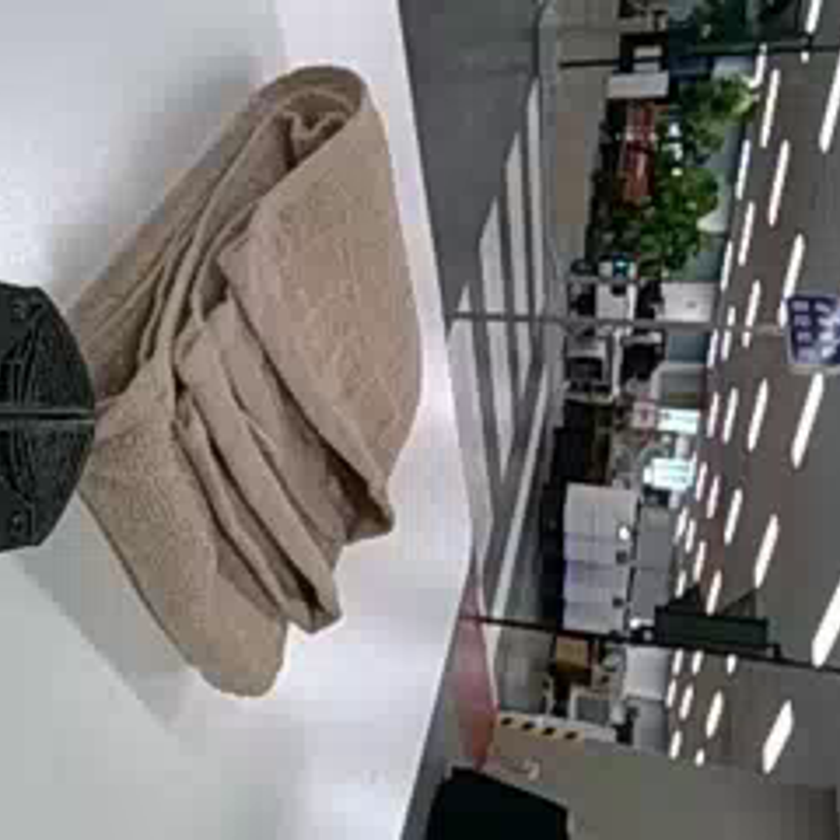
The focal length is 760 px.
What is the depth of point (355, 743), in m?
0.593
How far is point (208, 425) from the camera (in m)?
0.284
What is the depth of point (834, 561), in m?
5.618
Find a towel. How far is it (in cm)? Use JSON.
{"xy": [246, 320], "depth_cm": 28.6}
